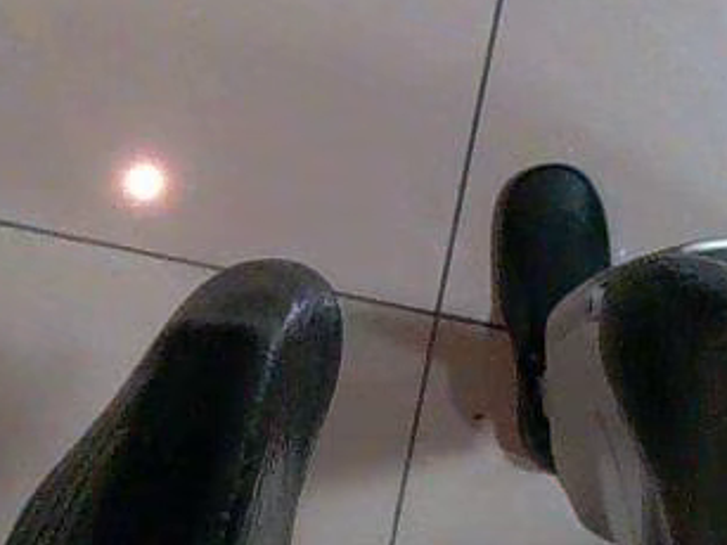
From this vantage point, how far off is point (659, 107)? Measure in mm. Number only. 602
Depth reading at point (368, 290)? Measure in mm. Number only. 634
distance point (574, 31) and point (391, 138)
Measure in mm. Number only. 134
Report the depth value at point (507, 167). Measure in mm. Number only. 617
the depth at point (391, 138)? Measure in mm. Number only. 611
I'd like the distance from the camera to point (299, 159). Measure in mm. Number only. 624
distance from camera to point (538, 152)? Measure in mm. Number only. 615
